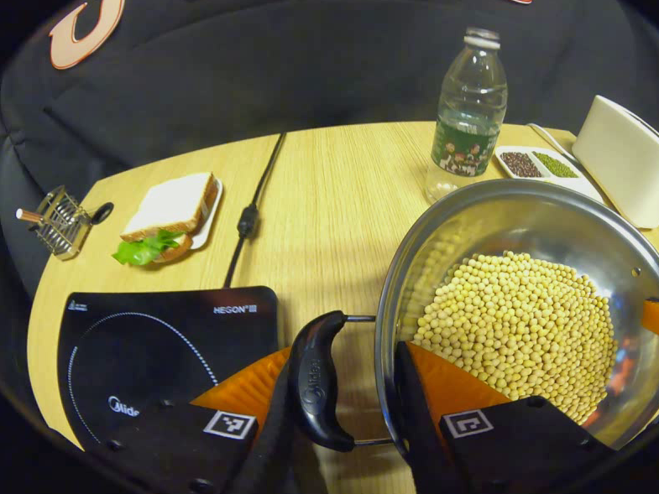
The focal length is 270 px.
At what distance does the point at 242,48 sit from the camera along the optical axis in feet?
1.053

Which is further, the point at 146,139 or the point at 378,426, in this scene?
the point at 146,139

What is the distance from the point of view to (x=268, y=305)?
18.3 centimetres

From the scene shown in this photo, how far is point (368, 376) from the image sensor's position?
0.180 metres

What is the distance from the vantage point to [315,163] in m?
0.365

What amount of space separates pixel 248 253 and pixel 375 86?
0.401 m

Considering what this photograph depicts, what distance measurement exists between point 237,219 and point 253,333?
181 mm

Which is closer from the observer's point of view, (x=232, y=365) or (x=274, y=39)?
(x=232, y=365)

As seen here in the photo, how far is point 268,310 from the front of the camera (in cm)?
18.0

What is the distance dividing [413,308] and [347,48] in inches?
18.16

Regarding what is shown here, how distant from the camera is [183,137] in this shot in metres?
0.458

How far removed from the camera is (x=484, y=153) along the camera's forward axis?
0.211 m

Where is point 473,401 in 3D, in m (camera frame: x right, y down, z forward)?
(0.054, 0.069, 0.077)

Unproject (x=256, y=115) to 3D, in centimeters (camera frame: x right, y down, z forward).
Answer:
(-14.4, -28.3, 44.3)

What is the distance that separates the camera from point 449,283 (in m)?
0.192

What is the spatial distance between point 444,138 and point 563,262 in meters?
0.178

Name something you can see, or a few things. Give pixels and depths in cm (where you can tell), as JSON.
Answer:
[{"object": "small plate", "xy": [210, 217], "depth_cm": 29.2}, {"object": "black glass induction cooktop", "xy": [163, 349]}]

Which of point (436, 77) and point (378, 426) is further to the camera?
point (436, 77)
